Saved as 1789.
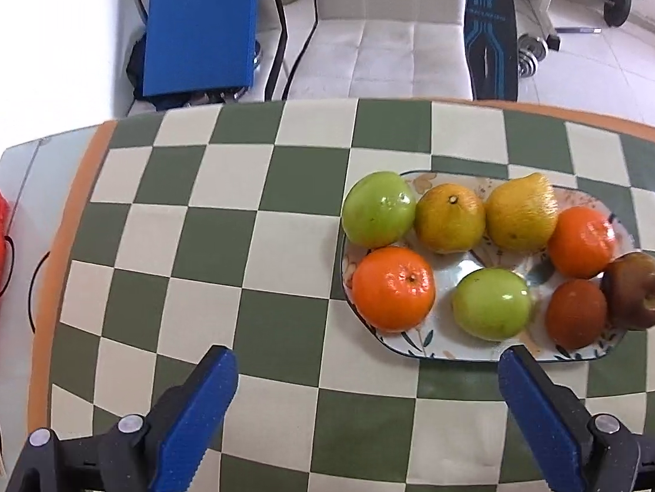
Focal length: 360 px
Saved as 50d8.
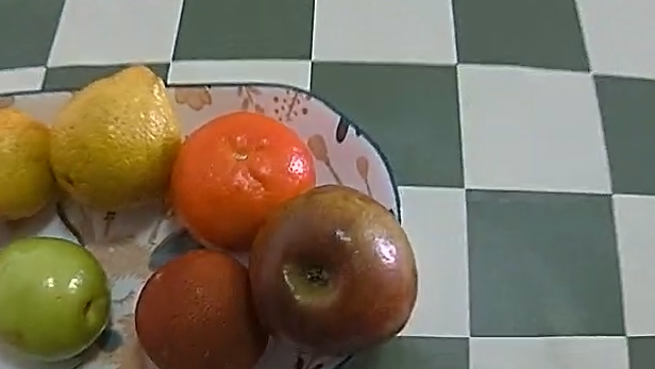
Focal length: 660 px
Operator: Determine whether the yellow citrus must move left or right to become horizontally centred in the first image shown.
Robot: left
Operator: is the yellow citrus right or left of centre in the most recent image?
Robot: left
